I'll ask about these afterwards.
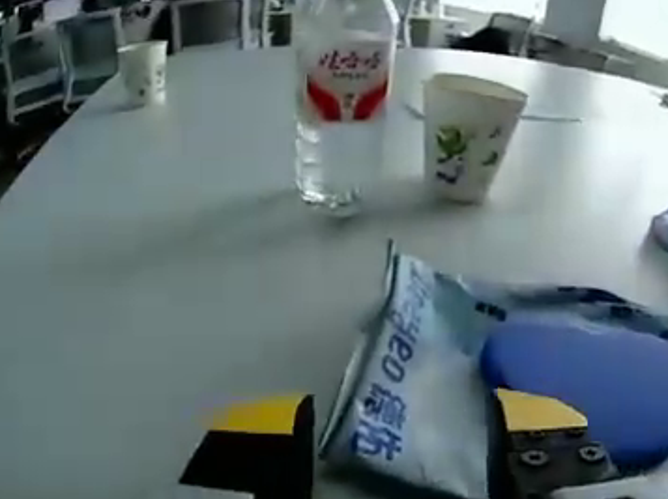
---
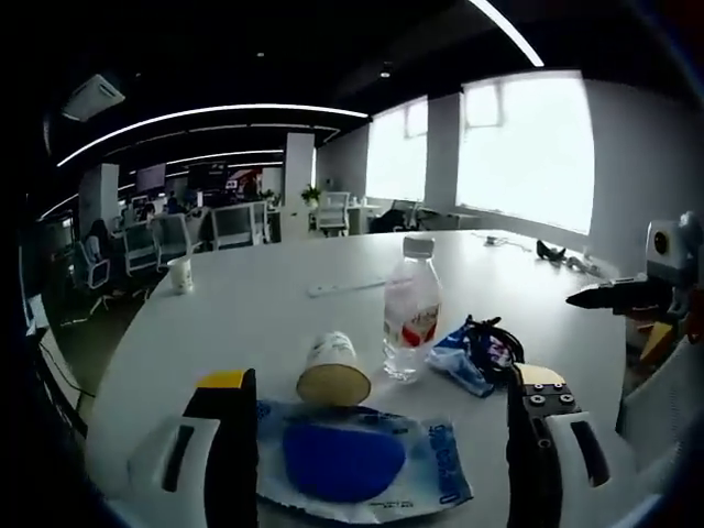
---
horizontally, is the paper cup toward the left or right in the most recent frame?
left
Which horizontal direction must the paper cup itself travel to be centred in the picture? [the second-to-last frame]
left
